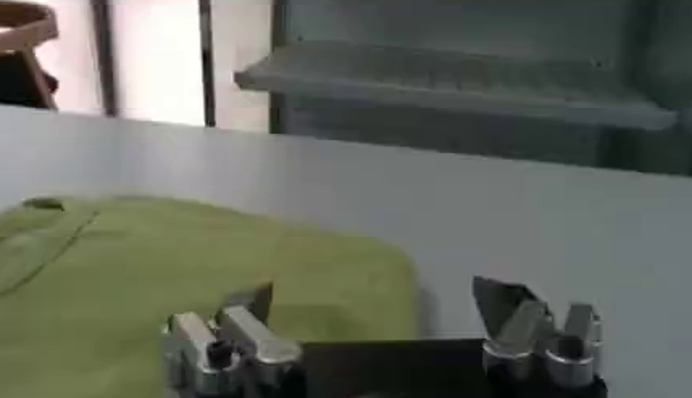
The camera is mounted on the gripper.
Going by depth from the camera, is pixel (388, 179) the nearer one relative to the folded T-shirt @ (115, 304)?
No
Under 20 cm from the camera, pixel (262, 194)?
No
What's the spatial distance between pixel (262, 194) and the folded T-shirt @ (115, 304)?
196 mm
